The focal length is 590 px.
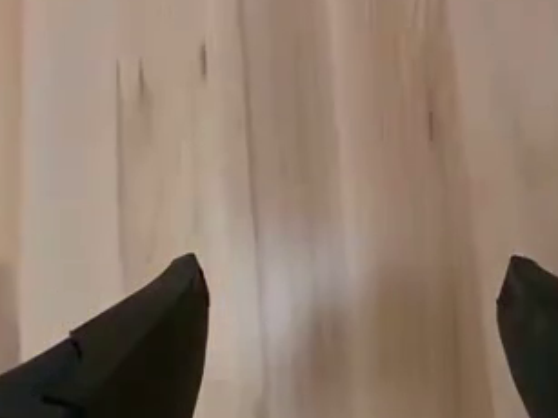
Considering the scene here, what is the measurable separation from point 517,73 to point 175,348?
16.3cm

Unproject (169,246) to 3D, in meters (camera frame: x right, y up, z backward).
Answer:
(-0.041, -0.014, -0.223)

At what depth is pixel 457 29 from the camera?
20.5 cm

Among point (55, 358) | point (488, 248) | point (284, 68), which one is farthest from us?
point (284, 68)

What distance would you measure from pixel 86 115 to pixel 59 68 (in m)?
0.025

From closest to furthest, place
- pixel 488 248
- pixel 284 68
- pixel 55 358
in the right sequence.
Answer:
pixel 55 358 < pixel 488 248 < pixel 284 68

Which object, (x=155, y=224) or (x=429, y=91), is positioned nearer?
(x=429, y=91)

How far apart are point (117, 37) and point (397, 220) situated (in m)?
0.135

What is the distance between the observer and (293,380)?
8.10 inches

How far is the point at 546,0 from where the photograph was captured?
0.652 ft

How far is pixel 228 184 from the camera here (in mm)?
220

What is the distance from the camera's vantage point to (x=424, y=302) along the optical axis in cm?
19.8

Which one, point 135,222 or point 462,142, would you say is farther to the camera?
point 135,222

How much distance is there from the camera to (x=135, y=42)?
0.237 metres

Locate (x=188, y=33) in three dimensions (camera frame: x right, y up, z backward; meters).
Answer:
(-0.036, 0.069, -0.231)

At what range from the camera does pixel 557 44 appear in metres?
0.196

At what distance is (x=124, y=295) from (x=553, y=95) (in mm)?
170

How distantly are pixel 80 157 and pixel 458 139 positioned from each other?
146mm

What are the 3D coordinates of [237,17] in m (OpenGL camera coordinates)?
(-0.016, 0.075, -0.227)

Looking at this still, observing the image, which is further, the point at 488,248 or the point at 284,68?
the point at 284,68

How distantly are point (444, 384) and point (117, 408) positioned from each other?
0.490ft

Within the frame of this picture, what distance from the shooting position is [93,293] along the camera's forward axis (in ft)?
0.749

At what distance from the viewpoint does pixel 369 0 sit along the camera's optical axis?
214 mm
